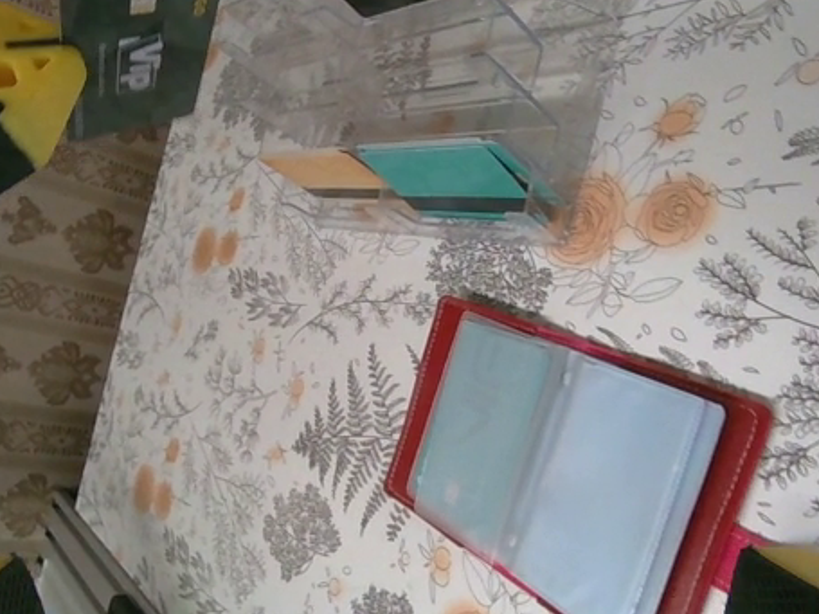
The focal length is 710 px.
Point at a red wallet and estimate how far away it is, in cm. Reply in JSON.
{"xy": [571, 472], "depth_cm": 27.2}
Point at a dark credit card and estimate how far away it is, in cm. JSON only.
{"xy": [139, 49], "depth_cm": 24.1}
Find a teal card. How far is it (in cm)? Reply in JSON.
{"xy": [454, 175], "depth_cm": 31.6}
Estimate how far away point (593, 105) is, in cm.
31.1
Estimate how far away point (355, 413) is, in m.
0.392
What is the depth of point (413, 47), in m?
0.418
